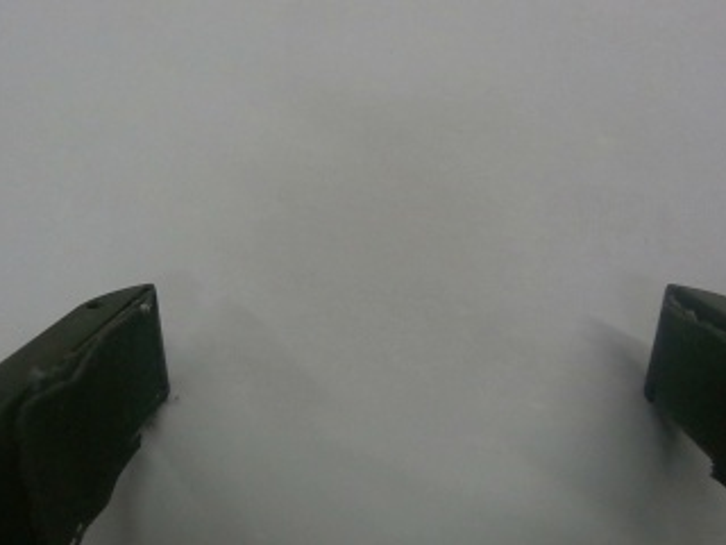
**Camera-wise, the point at (441, 180) or the point at (602, 487), which is closer?**
point at (602, 487)

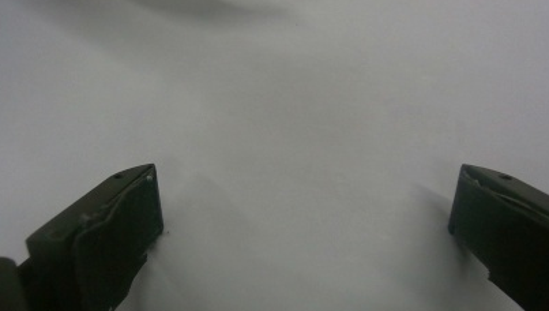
**Camera-wise, the point at (476, 70) or the point at (323, 188), which is closer?**
point at (323, 188)

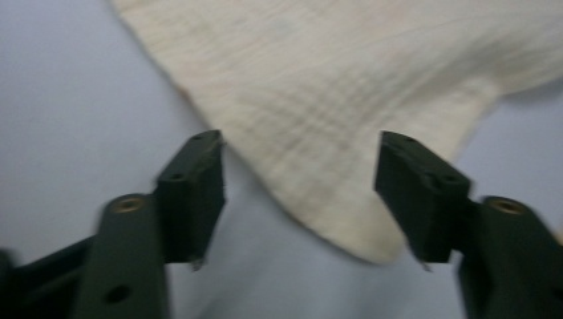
**Camera-wise, the point at (242, 77) or the point at (531, 230), which is closer?**
point at (531, 230)

